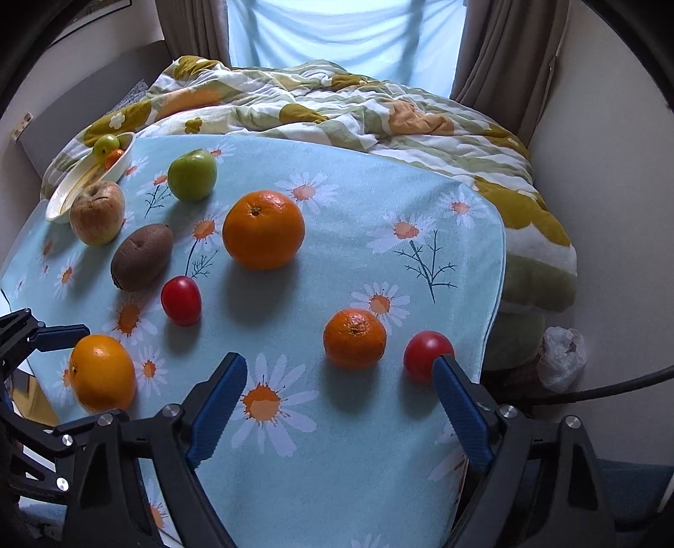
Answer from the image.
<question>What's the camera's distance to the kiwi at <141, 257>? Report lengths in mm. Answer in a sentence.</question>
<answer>From the viewpoint of this photo, the kiwi at <141, 257> is 154 mm away.</answer>
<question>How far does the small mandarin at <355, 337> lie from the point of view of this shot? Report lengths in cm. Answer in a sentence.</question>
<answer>The distance from the camera to the small mandarin at <355, 337> is 13.4 cm.</answer>
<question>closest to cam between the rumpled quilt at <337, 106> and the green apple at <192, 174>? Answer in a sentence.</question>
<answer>From the camera's viewpoint, the closer of the rumpled quilt at <337, 106> and the green apple at <192, 174> is the green apple.</answer>
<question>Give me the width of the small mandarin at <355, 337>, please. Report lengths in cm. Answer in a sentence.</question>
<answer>Width-wise, the small mandarin at <355, 337> comes in at 3.5 cm.</answer>
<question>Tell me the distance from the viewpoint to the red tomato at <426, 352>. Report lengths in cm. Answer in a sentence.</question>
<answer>The distance between the lens and the red tomato at <426, 352> is 13.9 cm.</answer>
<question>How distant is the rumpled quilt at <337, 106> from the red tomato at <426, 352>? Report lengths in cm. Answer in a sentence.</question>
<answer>The real-world distance between the red tomato at <426, 352> and the rumpled quilt at <337, 106> is approximately 86.9 cm.</answer>
